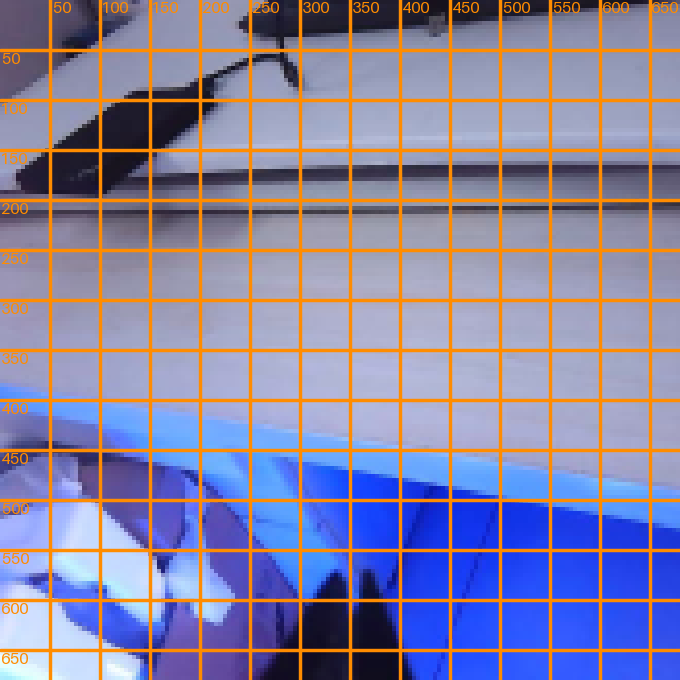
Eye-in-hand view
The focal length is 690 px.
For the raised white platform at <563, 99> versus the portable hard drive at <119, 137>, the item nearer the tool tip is the raised white platform.
